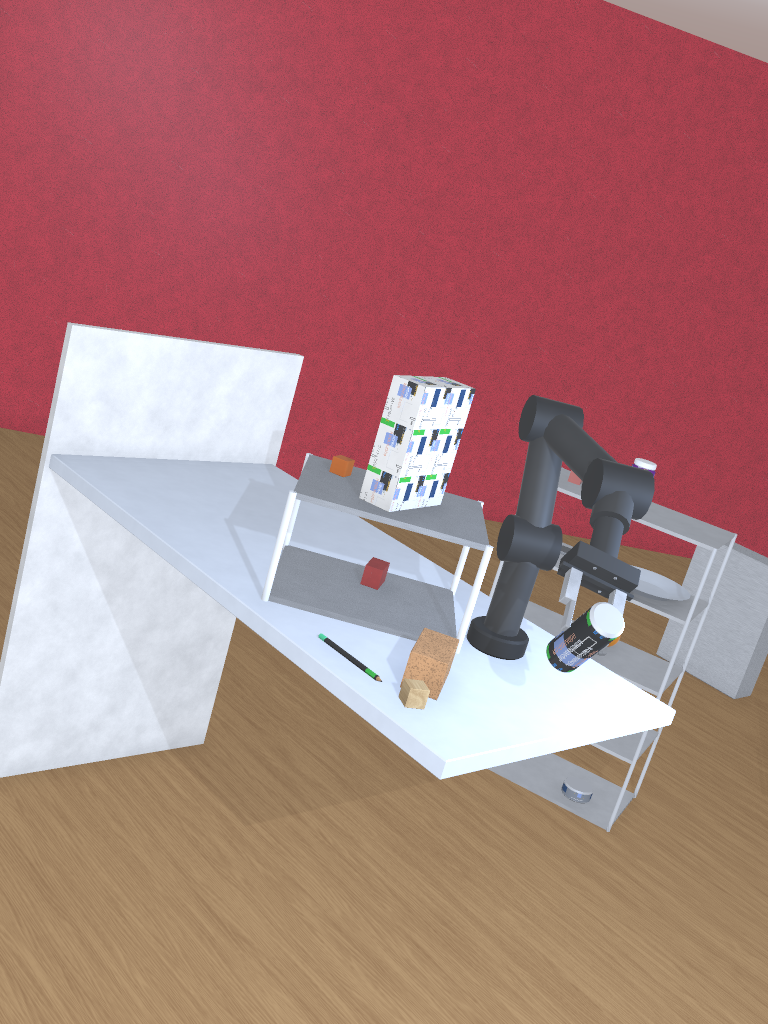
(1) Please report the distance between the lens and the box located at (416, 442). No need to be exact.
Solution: 179 centimetres
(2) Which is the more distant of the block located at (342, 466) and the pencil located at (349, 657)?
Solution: the block
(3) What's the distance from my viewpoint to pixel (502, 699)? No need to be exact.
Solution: 170 centimetres
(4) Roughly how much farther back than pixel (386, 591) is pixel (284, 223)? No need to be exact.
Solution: 299 centimetres
